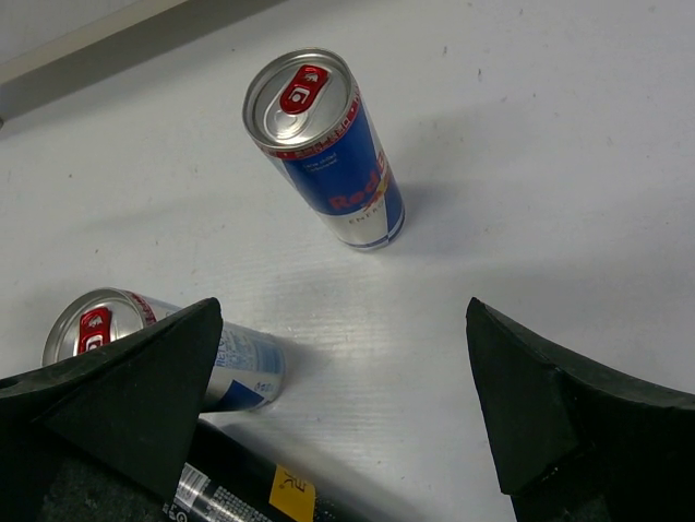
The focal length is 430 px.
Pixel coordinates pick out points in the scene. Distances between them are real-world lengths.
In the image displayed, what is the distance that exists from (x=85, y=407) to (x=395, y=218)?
219mm

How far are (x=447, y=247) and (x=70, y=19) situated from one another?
38.1 cm

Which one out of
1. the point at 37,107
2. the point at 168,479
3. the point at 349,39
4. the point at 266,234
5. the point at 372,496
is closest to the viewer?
the point at 168,479

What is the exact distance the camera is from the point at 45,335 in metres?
0.363

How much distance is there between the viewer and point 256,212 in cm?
33.7

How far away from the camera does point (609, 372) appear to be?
8.4cm

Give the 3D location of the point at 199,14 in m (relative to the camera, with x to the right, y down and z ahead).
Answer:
(-0.149, -0.247, 0.428)

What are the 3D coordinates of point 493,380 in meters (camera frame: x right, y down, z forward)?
(0.040, 0.033, 0.117)

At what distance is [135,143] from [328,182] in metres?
0.280

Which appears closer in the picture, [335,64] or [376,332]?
[335,64]

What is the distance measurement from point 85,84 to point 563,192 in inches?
18.49

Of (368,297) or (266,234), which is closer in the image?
(368,297)

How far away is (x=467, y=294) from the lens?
27.1 centimetres

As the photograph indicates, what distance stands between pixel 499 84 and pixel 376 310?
187mm

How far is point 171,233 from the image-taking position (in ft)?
1.166

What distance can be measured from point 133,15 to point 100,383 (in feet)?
1.263

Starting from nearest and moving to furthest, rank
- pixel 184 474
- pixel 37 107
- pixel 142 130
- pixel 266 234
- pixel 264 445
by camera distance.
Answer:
pixel 184 474 < pixel 264 445 < pixel 266 234 < pixel 142 130 < pixel 37 107

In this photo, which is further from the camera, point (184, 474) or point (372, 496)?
point (372, 496)

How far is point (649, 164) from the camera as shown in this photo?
261 mm

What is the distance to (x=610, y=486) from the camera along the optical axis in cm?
6.4

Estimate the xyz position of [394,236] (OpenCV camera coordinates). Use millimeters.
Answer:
(32, -17, 291)

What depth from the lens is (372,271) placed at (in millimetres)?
294

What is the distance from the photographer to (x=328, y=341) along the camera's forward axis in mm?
289
